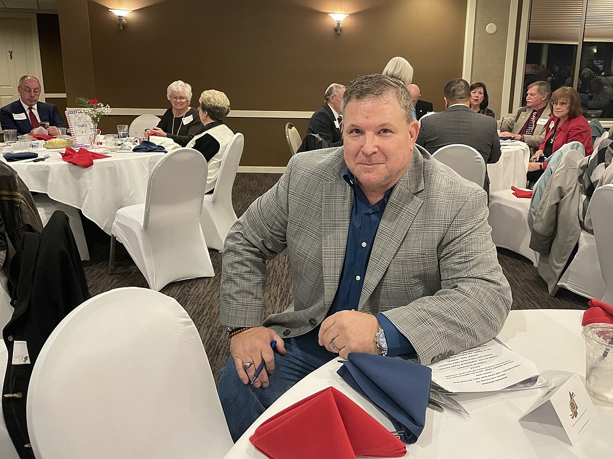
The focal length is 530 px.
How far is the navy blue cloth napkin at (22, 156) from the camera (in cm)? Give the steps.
Endpoints: (3, 157), (38, 155)
Actual size ≈ 24.8 cm
Apparent size = √((38 - 3)² + (157 - 155)²) = 35 px
Depth = focal length × actual size / apparent size = 530 × 24.8 / 35 = 375.5 cm
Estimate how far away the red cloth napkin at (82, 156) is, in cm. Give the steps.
Endpoints: (60, 153), (109, 155)
Actual size ≈ 34.3 cm
Apparent size = √((109 - 60)² + (155 - 153)²) = 49 px
Depth = focal length × actual size / apparent size = 530 × 34.3 / 49 = 371.0 cm
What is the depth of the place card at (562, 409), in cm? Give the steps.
Endpoints: (576, 373), (533, 422)
Actual size ≈ 11.7 cm
Apparent size = √((576 - 533)² + (422 - 373)²) = 65 px
Depth = focal length × actual size / apparent size = 530 × 11.7 / 65 = 95.4 cm
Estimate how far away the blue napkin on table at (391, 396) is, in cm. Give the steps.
Endpoints: (349, 354), (422, 430)
Actual size ≈ 20.2 cm
Apparent size = √((422 - 349)² + (430 - 354)²) = 105 px
Depth = focal length × actual size / apparent size = 530 × 20.2 / 105 = 102.0 cm
